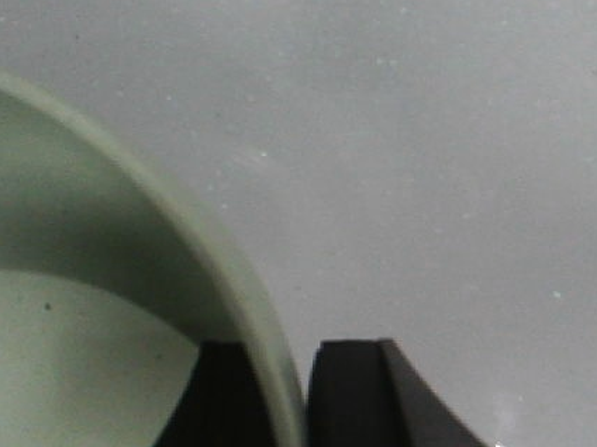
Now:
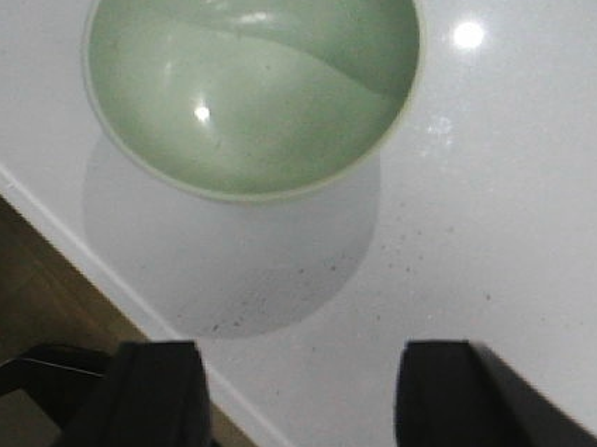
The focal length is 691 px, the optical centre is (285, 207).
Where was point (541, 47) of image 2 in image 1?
[581, 112]
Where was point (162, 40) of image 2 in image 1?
out of view
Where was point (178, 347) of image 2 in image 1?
on the gripper
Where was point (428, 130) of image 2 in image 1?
hidden
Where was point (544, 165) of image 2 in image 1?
out of view
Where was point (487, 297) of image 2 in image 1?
out of view
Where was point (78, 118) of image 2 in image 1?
out of view
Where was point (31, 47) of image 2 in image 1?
out of view
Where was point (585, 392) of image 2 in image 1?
out of view
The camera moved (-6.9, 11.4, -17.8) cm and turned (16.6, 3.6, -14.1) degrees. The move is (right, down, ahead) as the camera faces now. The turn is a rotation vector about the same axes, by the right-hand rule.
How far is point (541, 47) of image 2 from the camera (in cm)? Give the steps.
Match in image 1: (581, 112)
Lens distortion: small
Without the rotation = (581, 112) rotated by (-16.6, -3.6, 14.1) degrees = (525, 381)
Disparity in y = 381 − 47 = 334 px
Pixels from centre = 381 − 207 = 174 px
Depth = (focal length × move down − pixels from centre × move ahead) ÷ disparity = (691 × 11.4 − 174 × (-17.8)) ÷ 334 = (7877.4 − (-3097.2)) ÷ 334 = 10974.6 ÷ 334 = 32.9 cm
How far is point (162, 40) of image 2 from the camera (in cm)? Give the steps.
Match in image 1: out of view, so can't triangulate
Depth ≈ 29.8 cm
